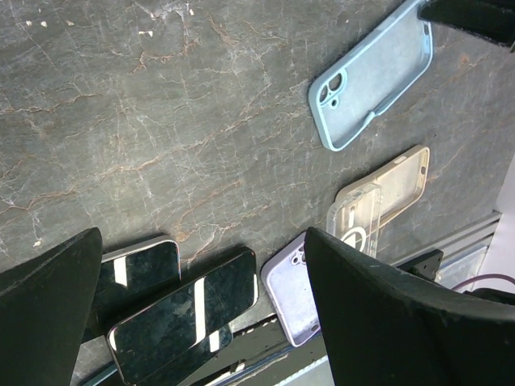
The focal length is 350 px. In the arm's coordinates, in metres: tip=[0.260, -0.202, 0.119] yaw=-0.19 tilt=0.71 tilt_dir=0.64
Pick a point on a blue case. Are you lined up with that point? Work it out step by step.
Blue case: pixel (372, 78)
Spot straight below the gripper: (122, 168)
Offset right in the image ≈ 0.249 m
Offset up in the image ≈ 0.049 m
Image right, in the arm's axes = (cos(yaw), sin(yaw)) = (cos(-0.19), sin(-0.19)) = (0.982, -0.189)
Image up, in the arm's axes = (-sin(yaw), cos(yaw)) = (0.189, 0.982)
Move = offset right × image right + offset up × image up = 0.249 × (0.982, -0.189) + 0.049 × (0.189, 0.982) = (0.254, 0.001) m
Target = tip + move = (0.260, -0.202) + (0.254, 0.001) = (0.514, -0.201) m
Length of the move = √(0.254² + 0.001²) = 0.254 m
Lined up (within 0.02 m)? 0.254 ≥ 0.02, so no
